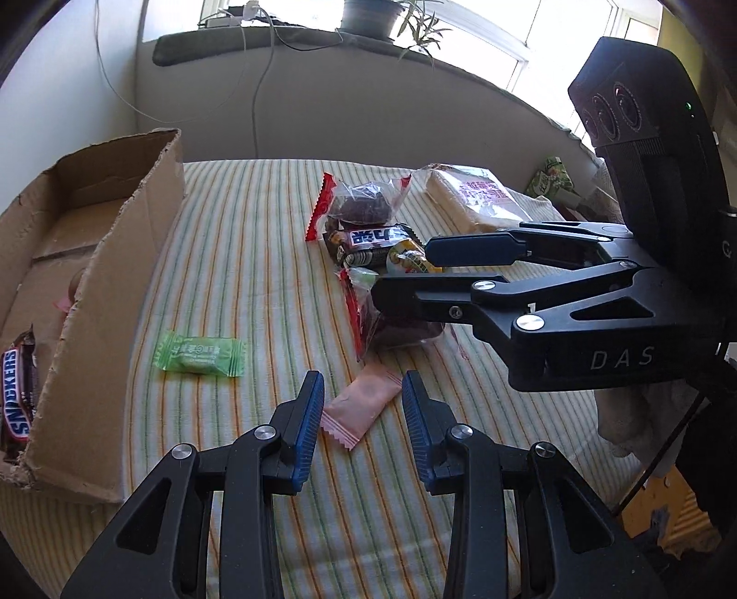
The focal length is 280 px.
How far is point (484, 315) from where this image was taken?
0.081m

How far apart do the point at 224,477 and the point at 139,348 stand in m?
0.101

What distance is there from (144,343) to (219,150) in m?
0.578

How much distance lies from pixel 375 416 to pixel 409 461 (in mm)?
28

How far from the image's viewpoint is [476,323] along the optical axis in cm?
8.8

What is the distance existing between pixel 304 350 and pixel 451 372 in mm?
85

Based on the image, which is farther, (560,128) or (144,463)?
(560,128)

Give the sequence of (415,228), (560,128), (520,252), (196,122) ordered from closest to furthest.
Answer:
1. (520,252)
2. (415,228)
3. (196,122)
4. (560,128)

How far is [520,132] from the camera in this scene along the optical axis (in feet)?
2.136

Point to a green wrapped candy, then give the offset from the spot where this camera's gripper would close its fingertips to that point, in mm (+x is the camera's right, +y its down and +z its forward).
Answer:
(201,354), offset (-79, -11, -8)

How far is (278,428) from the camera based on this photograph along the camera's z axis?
8.3 centimetres

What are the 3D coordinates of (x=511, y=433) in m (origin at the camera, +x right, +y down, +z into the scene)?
(0.086, 0.074, 0.137)

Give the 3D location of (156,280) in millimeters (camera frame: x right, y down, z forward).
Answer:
(-132, -17, 147)

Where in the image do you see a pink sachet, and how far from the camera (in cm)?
[364, 406], 13.0 cm

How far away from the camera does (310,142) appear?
566mm

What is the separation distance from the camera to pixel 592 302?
56mm

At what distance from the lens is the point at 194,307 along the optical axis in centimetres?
14.4

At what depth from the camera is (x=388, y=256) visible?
18.7cm

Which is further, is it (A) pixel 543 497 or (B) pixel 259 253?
(B) pixel 259 253

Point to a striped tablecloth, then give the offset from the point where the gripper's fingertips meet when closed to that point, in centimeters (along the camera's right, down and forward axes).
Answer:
(258,221), offset (-8.1, -10.0, 7.4)
